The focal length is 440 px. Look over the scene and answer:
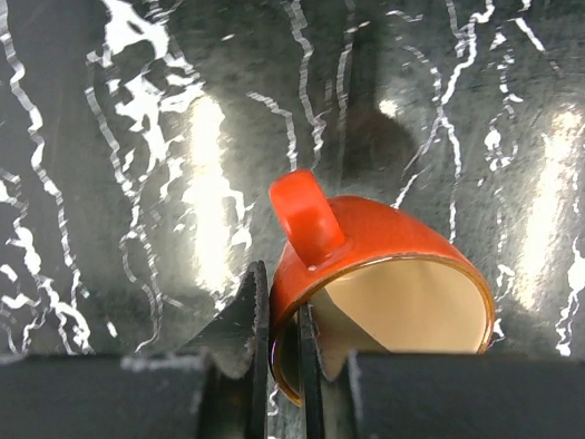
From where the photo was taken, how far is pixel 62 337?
0.897 feet

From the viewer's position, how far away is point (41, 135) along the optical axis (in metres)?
0.221

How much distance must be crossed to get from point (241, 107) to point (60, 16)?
91 millimetres

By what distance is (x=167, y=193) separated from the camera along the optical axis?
0.741ft

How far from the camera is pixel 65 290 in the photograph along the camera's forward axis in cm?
25.9

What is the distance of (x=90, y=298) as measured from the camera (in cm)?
25.9

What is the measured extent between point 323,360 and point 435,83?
0.511 feet

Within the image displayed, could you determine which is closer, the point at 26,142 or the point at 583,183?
the point at 583,183

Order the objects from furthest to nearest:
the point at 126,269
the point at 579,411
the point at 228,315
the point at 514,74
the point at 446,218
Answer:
the point at 126,269 > the point at 446,218 > the point at 514,74 > the point at 228,315 > the point at 579,411

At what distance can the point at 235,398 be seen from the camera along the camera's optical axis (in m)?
0.056

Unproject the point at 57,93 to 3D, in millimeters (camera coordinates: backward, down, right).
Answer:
(-211, -62, -115)

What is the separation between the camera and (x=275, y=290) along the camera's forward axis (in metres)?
0.120

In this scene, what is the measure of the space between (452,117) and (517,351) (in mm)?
138

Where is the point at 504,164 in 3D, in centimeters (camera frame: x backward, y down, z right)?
(-20.1, -2.6, 9.8)

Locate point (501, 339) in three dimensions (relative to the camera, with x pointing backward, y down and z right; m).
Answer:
(-0.239, 0.066, 0.115)

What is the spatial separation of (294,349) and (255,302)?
21 mm

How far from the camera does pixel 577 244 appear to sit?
0.698 ft

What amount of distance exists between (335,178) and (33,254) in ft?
0.589

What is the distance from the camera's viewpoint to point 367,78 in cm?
19.3

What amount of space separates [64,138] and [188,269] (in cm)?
9.3

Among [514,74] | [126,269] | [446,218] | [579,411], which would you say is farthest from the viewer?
[126,269]

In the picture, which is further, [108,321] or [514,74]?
[108,321]

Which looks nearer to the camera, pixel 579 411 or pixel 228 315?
pixel 579 411
